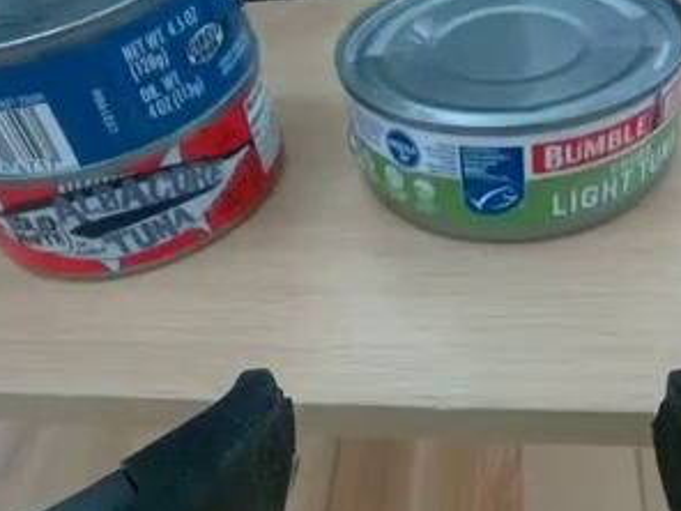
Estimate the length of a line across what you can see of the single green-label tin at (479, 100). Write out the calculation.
Actual span: about 7.5 cm
Edge pixels: (346, 100), (677, 100)
Span in pixels = 677 - 346 = 331 px
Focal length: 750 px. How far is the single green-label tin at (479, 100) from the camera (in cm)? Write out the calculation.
Depth = focal length * actual span / span in pixels = 750 * 7.5 / 331 = 17.0 cm
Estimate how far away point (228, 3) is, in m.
0.172
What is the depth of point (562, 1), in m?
0.190
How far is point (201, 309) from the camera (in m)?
0.172
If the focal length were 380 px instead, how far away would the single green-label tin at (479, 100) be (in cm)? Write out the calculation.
Depth = focal length * actual span / span in pixels = 380 * 7.5 / 331 = 8.6 cm
